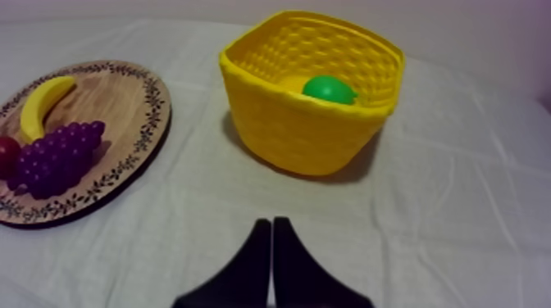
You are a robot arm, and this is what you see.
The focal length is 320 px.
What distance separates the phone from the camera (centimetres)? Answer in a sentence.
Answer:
This image doesn't seem to have a phone in it.
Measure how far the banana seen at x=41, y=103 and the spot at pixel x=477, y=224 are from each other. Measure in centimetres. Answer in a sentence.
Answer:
Measured in 3D, the distance from the banana seen at x=41, y=103 to the spot at pixel x=477, y=224 is 58.8 centimetres.
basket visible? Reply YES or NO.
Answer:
YES
